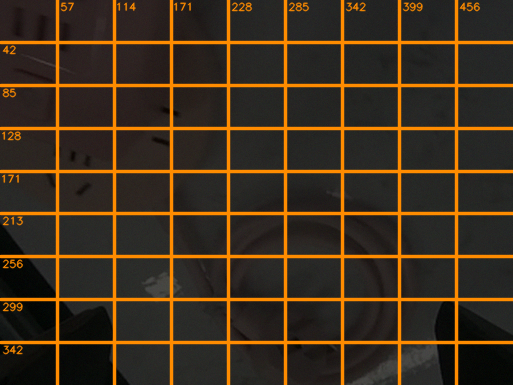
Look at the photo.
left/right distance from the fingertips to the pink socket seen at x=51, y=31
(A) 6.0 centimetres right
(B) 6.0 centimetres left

(B) 6.0 centimetres left

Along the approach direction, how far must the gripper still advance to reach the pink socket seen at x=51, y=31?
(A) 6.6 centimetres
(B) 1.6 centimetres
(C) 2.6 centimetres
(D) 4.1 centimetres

(A) 6.6 centimetres

